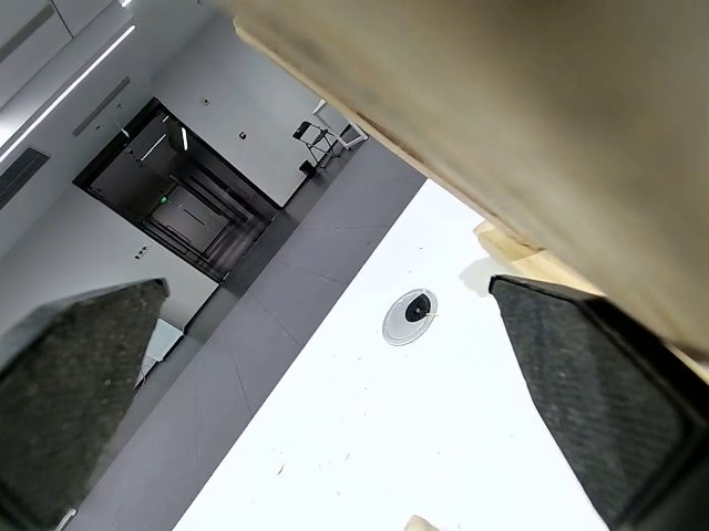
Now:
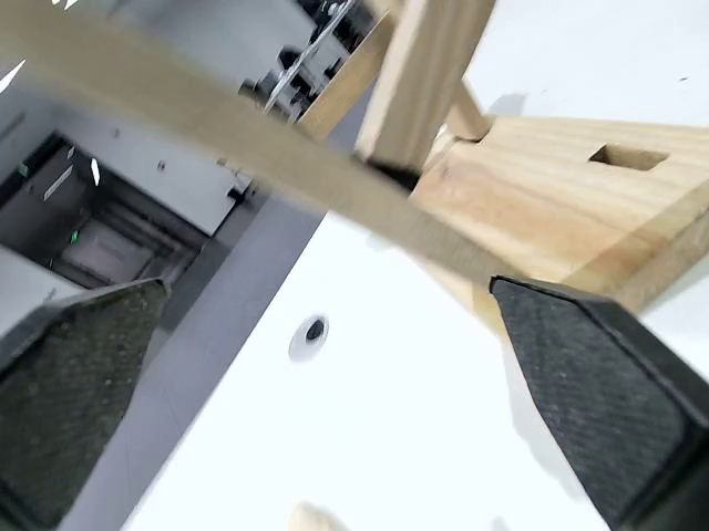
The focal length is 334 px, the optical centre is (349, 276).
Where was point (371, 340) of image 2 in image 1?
[499, 328]
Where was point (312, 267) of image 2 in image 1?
[405, 239]
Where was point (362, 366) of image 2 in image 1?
[488, 358]
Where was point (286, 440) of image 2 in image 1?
[383, 427]
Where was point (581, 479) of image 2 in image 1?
on the gripper
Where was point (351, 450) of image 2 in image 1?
[480, 460]
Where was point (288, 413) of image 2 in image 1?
[384, 396]
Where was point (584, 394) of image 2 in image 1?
on the gripper
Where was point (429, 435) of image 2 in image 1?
hidden
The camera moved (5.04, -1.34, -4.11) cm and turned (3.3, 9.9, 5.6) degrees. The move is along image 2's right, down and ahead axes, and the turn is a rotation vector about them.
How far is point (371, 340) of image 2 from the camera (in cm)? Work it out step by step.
Match in image 1: (499, 328)
Lens distortion: small
With the camera's turn undone = (499, 328) rotated by (-3.3, -9.9, -5.6) degrees = (440, 333)
Disparity in x = 440 - 371 = 69 px
Pixels from centre = 440 - 349 = 91 px
Depth = (focal length * move right - pixels from centre * move ahead) / disparity = (334 * 5.04 - 91 * (-4.11)) / 69 = (1683.36 - (-374.01)) / 69 = 2057.37 / 69 = 29.8 cm
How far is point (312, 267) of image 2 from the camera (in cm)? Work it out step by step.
Match in image 1: (405, 239)
Lens distortion: small
With the camera's turn undone = (405, 239) rotated by (-3.3, -9.9, -5.6) degrees = (344, 256)
Disparity in x = 344 - 312 = 32 px
Pixels from centre = 344 - 349 = -5 px
Depth = (focal length * move right - pixels from centre * move ahead) / disparity = (334 * 5.04 - (-5) * (-4.11)) / 32 = (1683.36 - 20.55) / 32 = 1662.81 / 32 = 52.0 cm
